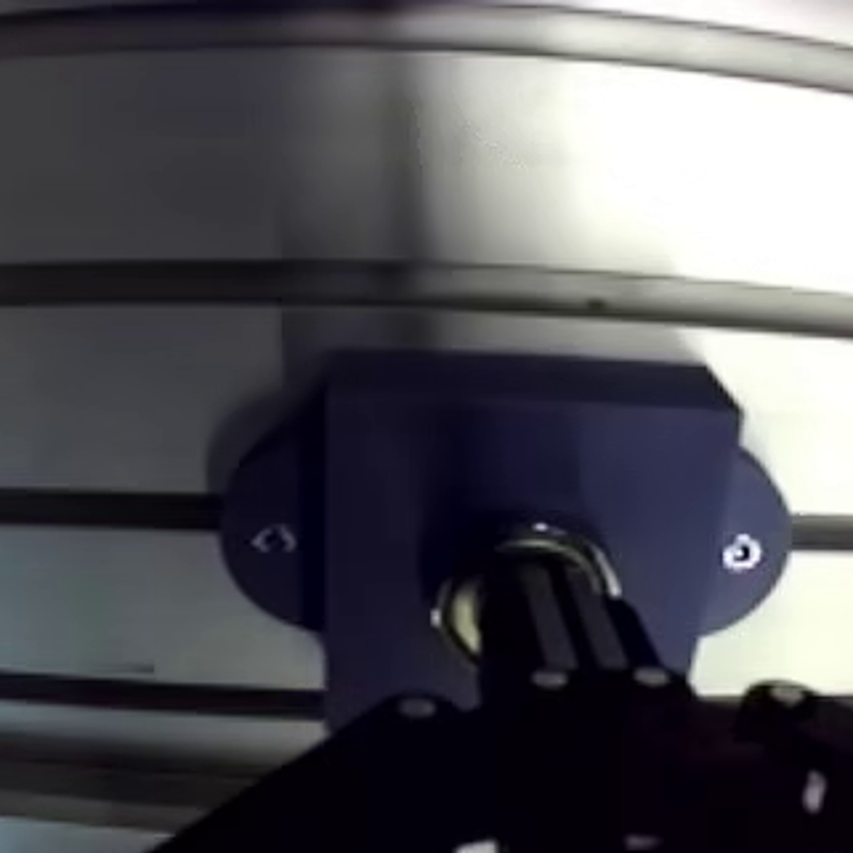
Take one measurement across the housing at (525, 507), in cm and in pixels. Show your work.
Physical span ≈ 11.1 cm
Endpoints: (225, 560), (761, 466)
Span in pixels = sqrt((761 - 225)^2 + (560 - 466)^2) = 544 px
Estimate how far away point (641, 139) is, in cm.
17.4
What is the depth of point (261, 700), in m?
0.240
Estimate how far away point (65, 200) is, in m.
0.182
